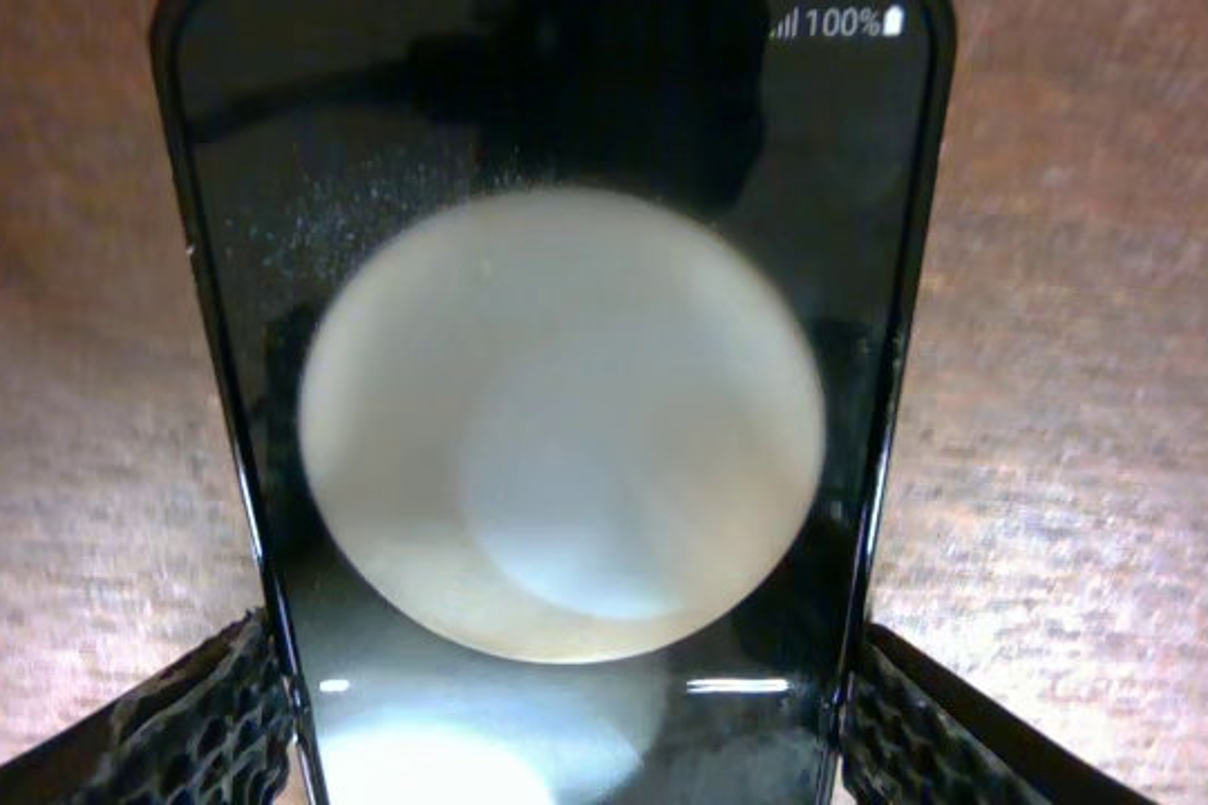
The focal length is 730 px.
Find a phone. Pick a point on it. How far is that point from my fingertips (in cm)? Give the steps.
Where the fingertips would meet: pixel (573, 660), depth: about 9.5 cm
Phone: pixel (746, 110), depth: about 6.7 cm
Ahead = object depth - fingertip depth = 6.7 - 9.5 = -2.8 cm
Right of the fingertips: about 1.6 cm
Down from the fingertips: about -6.1 cm
Distance = sqrt(ahead^2 + right^2 + down^2) = sqrt((-2.8)^2 + 1.6^2 + (-6.1)^2) = 6.9 cm
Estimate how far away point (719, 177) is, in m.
0.069
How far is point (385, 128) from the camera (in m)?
0.067
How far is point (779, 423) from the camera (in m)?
0.073
